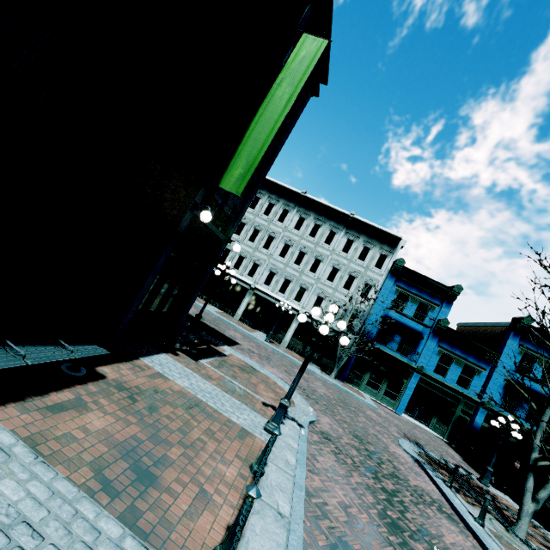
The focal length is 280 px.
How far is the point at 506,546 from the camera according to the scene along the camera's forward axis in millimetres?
8070

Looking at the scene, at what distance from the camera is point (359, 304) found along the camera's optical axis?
24.2 m

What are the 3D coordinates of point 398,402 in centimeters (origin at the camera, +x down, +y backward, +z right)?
(1023, -2205, 989)

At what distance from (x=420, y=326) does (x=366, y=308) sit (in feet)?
14.8

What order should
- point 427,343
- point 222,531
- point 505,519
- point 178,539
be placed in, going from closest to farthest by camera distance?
point 178,539 < point 222,531 < point 505,519 < point 427,343

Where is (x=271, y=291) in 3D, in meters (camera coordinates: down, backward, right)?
(1.55, -25.38, -0.28)

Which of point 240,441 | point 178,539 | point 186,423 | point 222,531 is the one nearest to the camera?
point 178,539

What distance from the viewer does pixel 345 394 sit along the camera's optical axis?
18766mm

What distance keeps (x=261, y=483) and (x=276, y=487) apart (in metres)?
0.32

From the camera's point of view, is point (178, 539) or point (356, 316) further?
point (356, 316)

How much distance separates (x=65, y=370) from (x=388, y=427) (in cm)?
1650

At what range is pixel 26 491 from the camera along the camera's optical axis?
9.41ft

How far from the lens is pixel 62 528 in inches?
107

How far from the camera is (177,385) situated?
694cm

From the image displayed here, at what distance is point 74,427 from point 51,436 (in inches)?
13.9

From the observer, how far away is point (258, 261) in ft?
85.8

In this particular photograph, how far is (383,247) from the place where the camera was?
2475 centimetres

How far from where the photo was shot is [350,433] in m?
11.0

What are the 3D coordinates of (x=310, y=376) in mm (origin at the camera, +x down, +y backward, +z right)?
(6752, -18234, 2365)

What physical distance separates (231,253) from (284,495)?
23.0 m

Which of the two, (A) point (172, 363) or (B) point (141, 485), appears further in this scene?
(A) point (172, 363)

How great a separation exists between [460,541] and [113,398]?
9.22m

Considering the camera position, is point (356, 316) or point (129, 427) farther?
point (356, 316)
